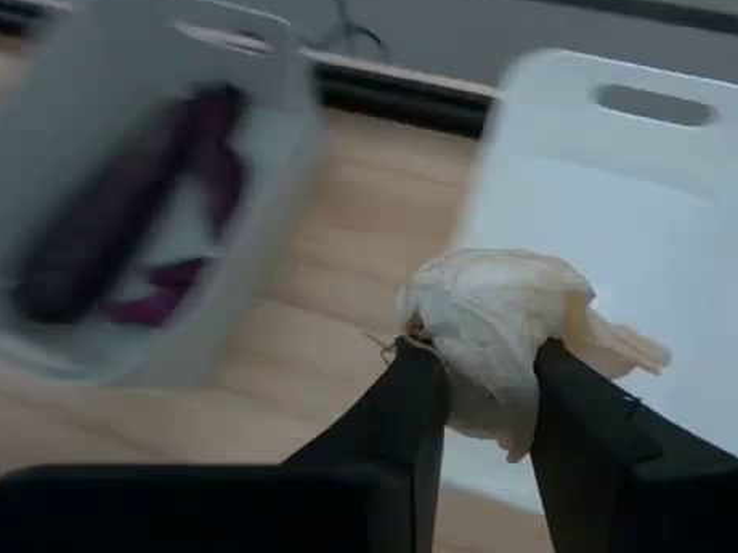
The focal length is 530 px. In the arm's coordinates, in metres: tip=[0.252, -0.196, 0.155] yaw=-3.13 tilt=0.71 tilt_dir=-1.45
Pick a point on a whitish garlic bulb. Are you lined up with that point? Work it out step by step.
Whitish garlic bulb: at (499, 337)
Spot straight below the gripper: (487, 357)
Offset right in the image ≈ 0.002 m
Offset up in the image ≈ 0.001 m
Image right, in the arm's axes = (cos(yaw), sin(yaw)) = (cos(-3.13), sin(-3.13)) = (-1.000, -0.012)
Image up, in the arm's axes = (-sin(yaw), cos(yaw)) = (0.012, -1.000)
Move = offset right * image right + offset up * image up = 0.002 * (-1.000, -0.012) + 0.001 * (0.012, -1.000) = (-0.002, -0.001) m
Target = tip + move = (0.252, -0.196) + (-0.002, -0.001) = (0.250, -0.197) m
Length of the move = sqrt((-0.002)^2 + (-0.001)^2) = 0.002 m
Lined up (within 0.02 m)? 0.002 < 0.02, so yes
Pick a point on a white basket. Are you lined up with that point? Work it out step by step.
White basket: at (648, 217)
Spot straight below the gripper: (487, 357)
Offset right in the image ≈ 0.092 m
Offset up in the image ≈ 0.107 m
Image right, in the arm's axes = (cos(yaw), sin(yaw)) = (cos(-3.13), sin(-3.13)) = (-1.000, -0.012)
Image up, in the arm's axes = (-sin(yaw), cos(yaw)) = (0.012, -1.000)
Move = offset right * image right + offset up * image up = 0.092 * (-1.000, -0.012) + 0.107 * (0.012, -1.000) = (-0.091, -0.108) m
Target = tip + move = (0.252, -0.196) + (-0.091, -0.108) = (0.161, -0.304) m
Length of the move = sqrt((-0.091)^2 + (-0.108)^2) = 0.141 m
Lined up (within 0.02 m)? 0.141 >= 0.02, so no
